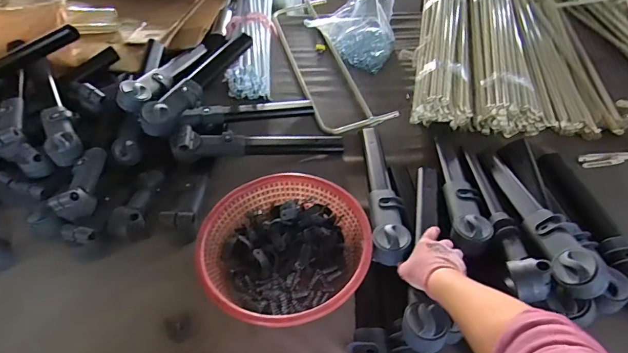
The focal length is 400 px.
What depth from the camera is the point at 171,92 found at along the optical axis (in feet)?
3.056

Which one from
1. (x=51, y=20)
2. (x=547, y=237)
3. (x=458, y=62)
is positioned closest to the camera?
(x=547, y=237)

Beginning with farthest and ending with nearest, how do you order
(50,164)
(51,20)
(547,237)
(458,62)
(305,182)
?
(51,20), (458,62), (50,164), (305,182), (547,237)

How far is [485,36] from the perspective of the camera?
1116 mm

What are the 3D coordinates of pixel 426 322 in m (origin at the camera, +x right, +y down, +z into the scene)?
(0.165, 0.213, 0.571)

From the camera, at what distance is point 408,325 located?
57.6cm

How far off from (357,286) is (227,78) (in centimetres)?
68.8

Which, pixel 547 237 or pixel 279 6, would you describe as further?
pixel 279 6

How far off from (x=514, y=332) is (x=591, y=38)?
117.6 cm

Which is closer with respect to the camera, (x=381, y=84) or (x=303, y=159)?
(x=303, y=159)

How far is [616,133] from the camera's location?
35.91 inches

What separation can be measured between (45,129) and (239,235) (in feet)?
1.747

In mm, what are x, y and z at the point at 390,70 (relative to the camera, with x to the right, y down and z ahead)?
(222, -306, 1160)

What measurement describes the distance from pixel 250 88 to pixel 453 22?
61.0cm

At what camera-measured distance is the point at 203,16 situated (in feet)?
4.148

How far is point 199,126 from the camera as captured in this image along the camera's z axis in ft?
3.193

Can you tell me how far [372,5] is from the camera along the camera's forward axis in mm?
1238

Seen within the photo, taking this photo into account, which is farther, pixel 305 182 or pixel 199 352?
pixel 305 182

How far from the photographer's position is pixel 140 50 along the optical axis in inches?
44.36

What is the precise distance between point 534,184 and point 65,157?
0.977m

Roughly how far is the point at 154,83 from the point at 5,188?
0.395 meters

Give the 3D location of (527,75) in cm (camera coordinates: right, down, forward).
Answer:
(54.3, -25.7, 100.6)

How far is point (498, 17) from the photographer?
3.835 feet
